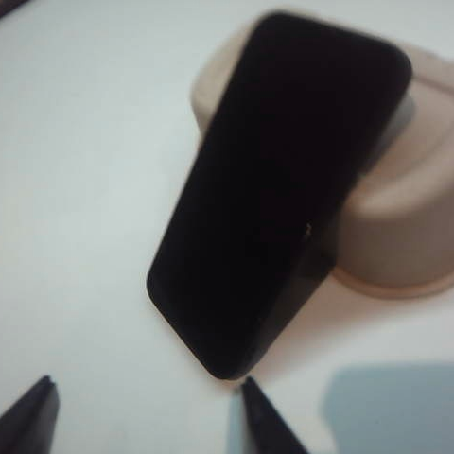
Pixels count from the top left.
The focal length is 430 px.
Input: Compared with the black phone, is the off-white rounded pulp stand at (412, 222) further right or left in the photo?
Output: right
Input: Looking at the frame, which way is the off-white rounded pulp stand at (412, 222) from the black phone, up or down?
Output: down
